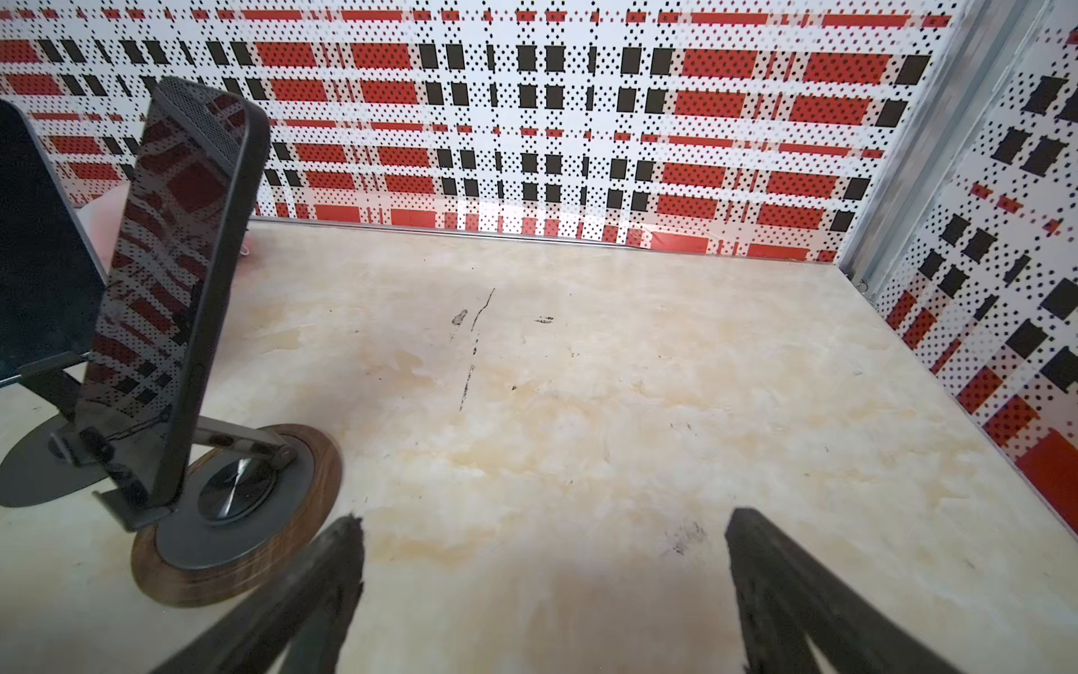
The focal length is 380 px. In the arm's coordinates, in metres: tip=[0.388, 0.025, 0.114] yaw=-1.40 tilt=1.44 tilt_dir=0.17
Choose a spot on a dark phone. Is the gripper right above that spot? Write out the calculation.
Dark phone: pixel (204, 150)
Where the gripper would land: below the image
Offset right in the image ≈ -0.122 m
Offset up in the image ≈ 0.097 m
Image right, in the arm's axes = (cos(yaw), sin(yaw)) = (cos(-1.40), sin(-1.40)) = (0.170, -0.985)
Image up, in the arm's axes = (-sin(yaw), cos(yaw)) = (0.985, 0.170)
Move = offset right × image right + offset up × image up = -0.122 × (0.170, -0.985) + 0.097 × (0.985, 0.170) = (0.075, 0.137) m
Target = tip + move = (0.388, 0.025) + (0.075, 0.137) = (0.463, 0.162) m
Distance to move = √(0.075² + 0.137²) = 0.156 m
Lined up (within 0.02 m)? 0.156 ≥ 0.02, so no
